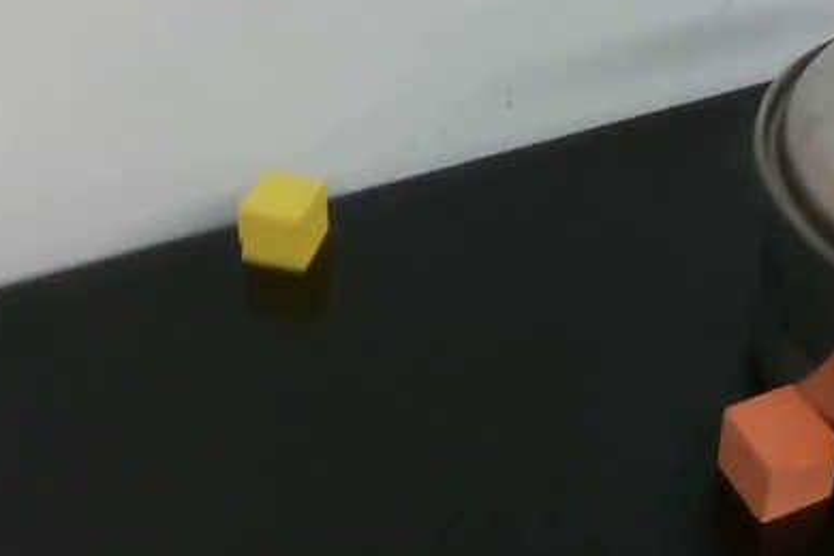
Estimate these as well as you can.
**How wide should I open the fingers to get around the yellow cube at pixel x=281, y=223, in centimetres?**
Width-wise, the yellow cube at pixel x=281, y=223 comes in at 5.0 cm.

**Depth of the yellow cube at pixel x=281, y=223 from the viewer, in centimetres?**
In this image, the depth of the yellow cube at pixel x=281, y=223 is roughly 66.7 cm.

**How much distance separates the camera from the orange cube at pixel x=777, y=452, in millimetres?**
Looking through the camera, the orange cube at pixel x=777, y=452 is about 540 mm away.

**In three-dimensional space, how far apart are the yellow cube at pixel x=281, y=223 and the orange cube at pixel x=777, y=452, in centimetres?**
The segment joining the yellow cube at pixel x=281, y=223 and the orange cube at pixel x=777, y=452 has a length of 27.4 cm.

